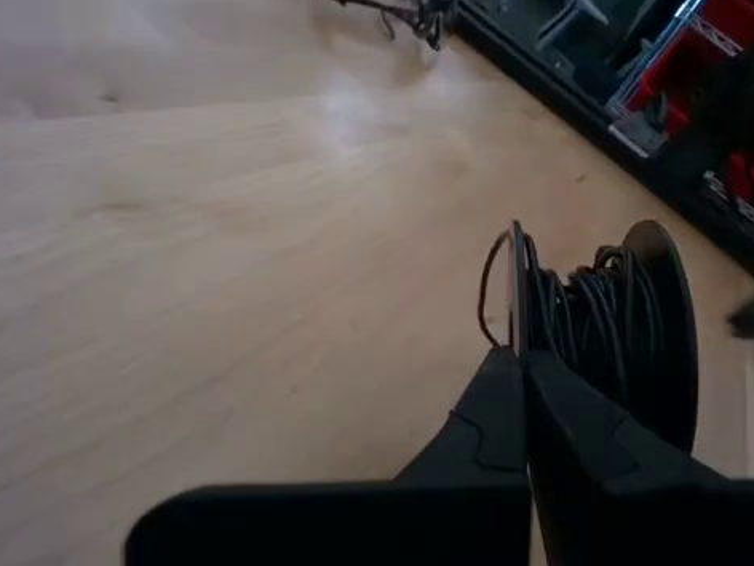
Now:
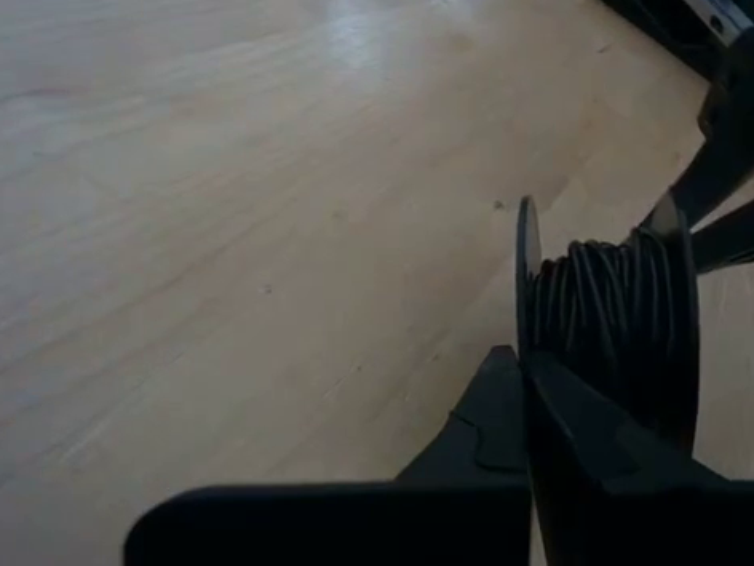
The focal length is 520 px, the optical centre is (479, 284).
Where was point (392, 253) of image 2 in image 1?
[397, 360]
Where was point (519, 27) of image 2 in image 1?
[509, 157]
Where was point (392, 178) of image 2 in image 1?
[399, 292]
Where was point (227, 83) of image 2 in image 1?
[265, 202]
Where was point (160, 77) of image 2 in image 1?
[211, 195]
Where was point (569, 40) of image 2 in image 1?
[551, 170]
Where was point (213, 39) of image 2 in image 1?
[255, 162]
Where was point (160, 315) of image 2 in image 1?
[204, 409]
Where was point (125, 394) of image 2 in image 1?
[172, 479]
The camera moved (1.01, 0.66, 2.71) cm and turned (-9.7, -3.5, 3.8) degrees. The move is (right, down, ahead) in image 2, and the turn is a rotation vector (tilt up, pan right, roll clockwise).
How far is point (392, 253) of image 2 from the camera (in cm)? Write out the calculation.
In image 1: (397, 360)
Lens distortion: small
Corrected for the turn = (397, 360) rotated by (9.7, 3.5, -3.8) degrees = (432, 275)
Parallax in x = 432 − 392 = 40 px
Pixels from centre = 432 − 479 = -47 px
Depth = (focal length × move right − pixels from centre × move ahead) ÷ parallax = (520 × 1.01 − (-47) × 2.71) ÷ 40 = (525.2 − (-127.37)) ÷ 40 = 652.57 ÷ 40 = 16.3 cm
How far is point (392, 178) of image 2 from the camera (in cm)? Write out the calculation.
In image 1: (399, 292)
Lens distortion: small
Corrected for the turn = (399, 292) rotated by (9.7, 3.5, -3.8) degrees = (428, 208)
Parallax in x = 428 − 392 = 36 px
Pixels from centre = 428 − 479 = -51 px
Depth = (focal length × move right − pixels from centre × move ahead) ÷ parallax = (520 × 1.01 − (-51) × 2.71) ÷ 36 = (525.2 − (-138.21)) ÷ 36 = 663.41 ÷ 36 = 18.4 cm
